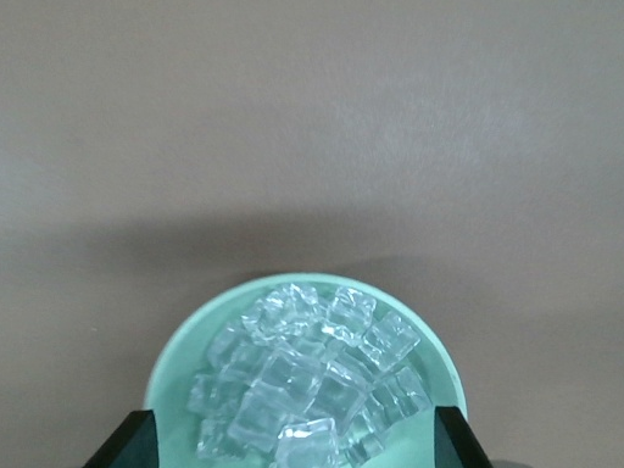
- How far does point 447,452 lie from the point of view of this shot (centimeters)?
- Around 12.8cm.
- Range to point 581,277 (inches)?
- Around 9.2in.
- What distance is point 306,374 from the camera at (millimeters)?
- Around 219mm.
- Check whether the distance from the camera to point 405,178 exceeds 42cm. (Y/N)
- N.
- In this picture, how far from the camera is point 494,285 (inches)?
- Around 9.3in.
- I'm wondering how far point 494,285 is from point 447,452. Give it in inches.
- Around 5.0in.
